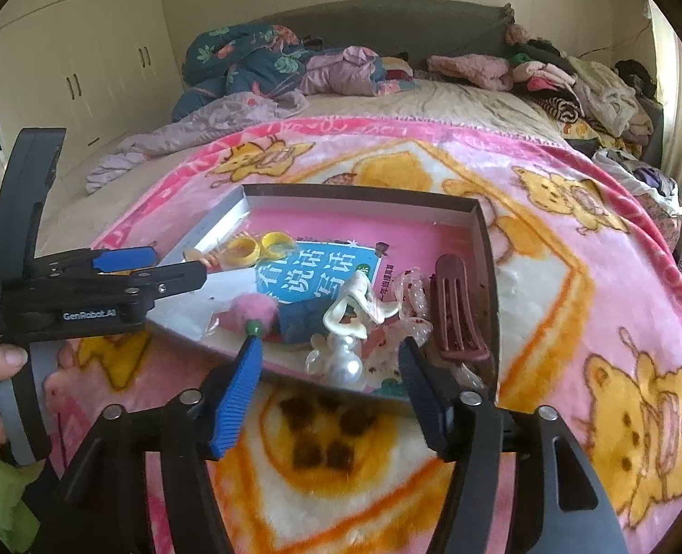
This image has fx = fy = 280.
Give me the direct distance from the spot at pixel x=507, y=73 to the spot at pixel x=215, y=187. Give it in meters. Number only. 1.62
Give me the range from the camera to the spot at pixel x=545, y=232. Give it in meters. Number only. 0.28
Is the spot at pixel x=215, y=187 or the spot at pixel x=270, y=40 the nearer one? spot at pixel x=215, y=187
